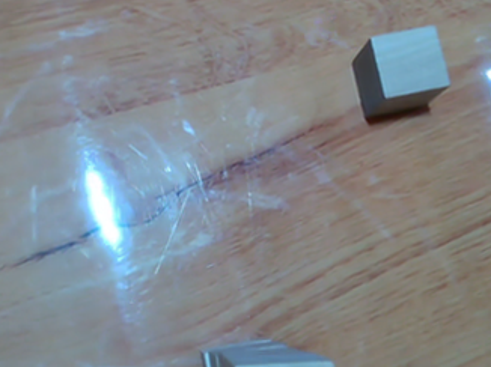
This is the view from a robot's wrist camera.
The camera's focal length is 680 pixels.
- Would turning the camera left swing it away from or toward the block at (402, 78)?
- Away from.
- Would turning the camera left swing it toward or away from the block at (402, 78)?
- Away from.
